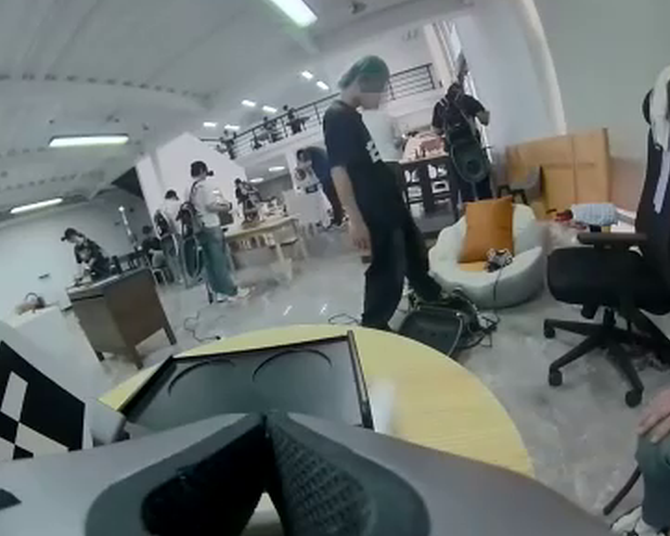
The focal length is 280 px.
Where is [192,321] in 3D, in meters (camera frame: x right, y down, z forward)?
(-1.582, 0.612, 2.815)

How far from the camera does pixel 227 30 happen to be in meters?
2.43

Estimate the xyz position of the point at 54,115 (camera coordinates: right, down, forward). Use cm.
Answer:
(-336.1, -202.0, 215.1)

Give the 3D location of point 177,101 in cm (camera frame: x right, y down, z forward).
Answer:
(-220.8, -254.3, 335.9)

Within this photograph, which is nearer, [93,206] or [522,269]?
[522,269]

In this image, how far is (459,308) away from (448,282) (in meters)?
0.23

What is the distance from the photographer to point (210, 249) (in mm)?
3175

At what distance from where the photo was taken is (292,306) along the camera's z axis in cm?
275.5

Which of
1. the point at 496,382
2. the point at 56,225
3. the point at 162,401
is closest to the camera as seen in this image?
the point at 162,401

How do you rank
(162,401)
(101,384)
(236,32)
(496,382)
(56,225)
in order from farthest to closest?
(56,225) > (236,32) > (101,384) > (496,382) > (162,401)

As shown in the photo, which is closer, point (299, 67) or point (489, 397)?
point (489, 397)

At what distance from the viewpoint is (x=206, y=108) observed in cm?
392.0

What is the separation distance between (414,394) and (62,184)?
6273 millimetres

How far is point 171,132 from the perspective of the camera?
159.95 inches

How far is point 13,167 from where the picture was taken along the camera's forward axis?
2.42 metres

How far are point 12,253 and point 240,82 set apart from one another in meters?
5.07

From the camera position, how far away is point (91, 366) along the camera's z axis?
210.0cm

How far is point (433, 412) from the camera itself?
313mm

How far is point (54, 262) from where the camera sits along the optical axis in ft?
11.62

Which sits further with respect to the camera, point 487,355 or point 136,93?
point 136,93

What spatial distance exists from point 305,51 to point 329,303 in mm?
3537

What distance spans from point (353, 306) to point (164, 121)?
4408 mm

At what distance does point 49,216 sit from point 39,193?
470mm
